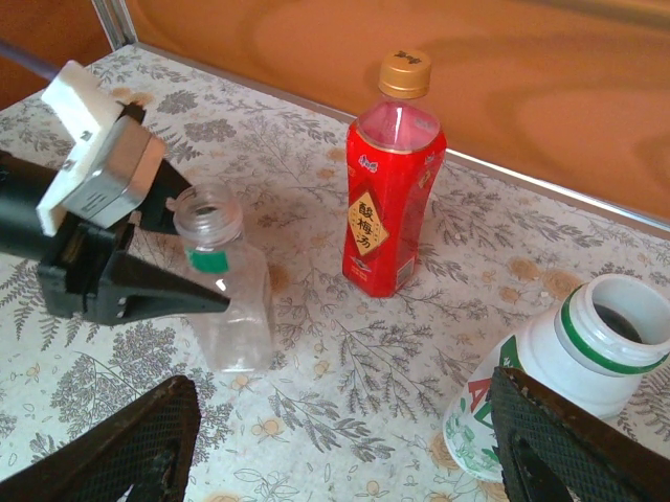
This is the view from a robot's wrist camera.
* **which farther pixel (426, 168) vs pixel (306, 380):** pixel (306, 380)
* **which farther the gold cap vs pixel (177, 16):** pixel (177, 16)
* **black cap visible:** false
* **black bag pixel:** no black bag in this image
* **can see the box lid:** false
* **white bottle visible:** true
